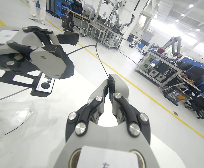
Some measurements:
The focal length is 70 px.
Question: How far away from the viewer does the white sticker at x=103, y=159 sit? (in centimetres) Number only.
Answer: 4.1

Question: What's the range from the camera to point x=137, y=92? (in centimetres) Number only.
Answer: 194.0

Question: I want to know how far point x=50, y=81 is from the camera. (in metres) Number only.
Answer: 0.198

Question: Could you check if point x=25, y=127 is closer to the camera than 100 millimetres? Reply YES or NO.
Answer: NO

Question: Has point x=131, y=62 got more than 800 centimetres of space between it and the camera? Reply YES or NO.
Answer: NO

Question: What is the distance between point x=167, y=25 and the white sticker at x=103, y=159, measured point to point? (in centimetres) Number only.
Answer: 709.5

